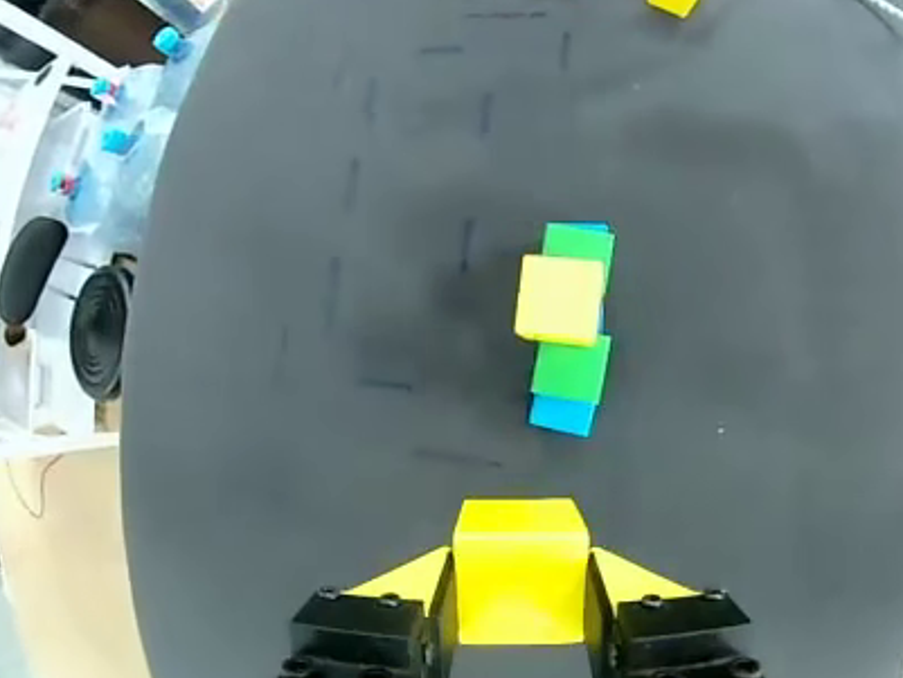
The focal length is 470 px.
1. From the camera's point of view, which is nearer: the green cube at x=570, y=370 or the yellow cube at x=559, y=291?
The yellow cube.
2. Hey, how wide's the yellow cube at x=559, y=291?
1.2 in.
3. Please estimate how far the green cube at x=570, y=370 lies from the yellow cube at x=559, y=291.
1.6 in.
